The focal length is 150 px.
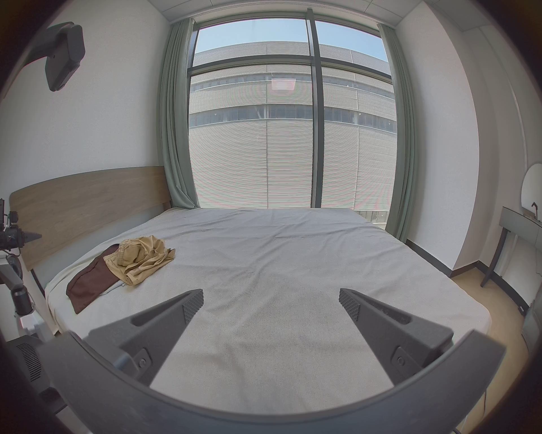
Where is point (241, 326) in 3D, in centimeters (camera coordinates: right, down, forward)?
(-7.4, 27.8, 31.5)

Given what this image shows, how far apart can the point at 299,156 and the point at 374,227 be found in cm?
99.6

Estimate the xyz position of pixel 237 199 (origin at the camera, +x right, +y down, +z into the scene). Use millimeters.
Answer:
(-358, -193, 1552)

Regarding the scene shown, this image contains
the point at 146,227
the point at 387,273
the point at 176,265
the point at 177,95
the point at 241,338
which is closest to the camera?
the point at 241,338

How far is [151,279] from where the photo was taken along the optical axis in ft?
1.47

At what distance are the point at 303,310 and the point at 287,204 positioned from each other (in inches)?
50.95

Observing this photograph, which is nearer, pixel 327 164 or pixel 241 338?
pixel 241 338

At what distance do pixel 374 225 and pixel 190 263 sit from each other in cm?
120.9

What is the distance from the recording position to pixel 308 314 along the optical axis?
34.3cm

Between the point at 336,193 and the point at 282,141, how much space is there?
77.5cm

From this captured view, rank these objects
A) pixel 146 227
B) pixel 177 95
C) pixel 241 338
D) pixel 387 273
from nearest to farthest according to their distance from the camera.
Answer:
pixel 241 338 → pixel 387 273 → pixel 146 227 → pixel 177 95

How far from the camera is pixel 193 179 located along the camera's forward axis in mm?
1410

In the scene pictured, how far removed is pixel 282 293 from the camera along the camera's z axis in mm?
423

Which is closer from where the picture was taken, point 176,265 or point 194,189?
point 176,265

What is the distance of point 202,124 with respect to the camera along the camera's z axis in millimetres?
1317

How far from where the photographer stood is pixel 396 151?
1.25m

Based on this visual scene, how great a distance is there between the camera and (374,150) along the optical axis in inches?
50.51

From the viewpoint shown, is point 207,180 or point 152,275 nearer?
point 152,275

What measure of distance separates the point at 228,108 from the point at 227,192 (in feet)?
2.97

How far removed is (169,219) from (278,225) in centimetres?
91.0

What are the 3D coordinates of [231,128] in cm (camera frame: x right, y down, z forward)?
(-40.5, -90.8, 134.8)

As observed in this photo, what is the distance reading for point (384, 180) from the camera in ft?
4.46

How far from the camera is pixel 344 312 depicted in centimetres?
33.2
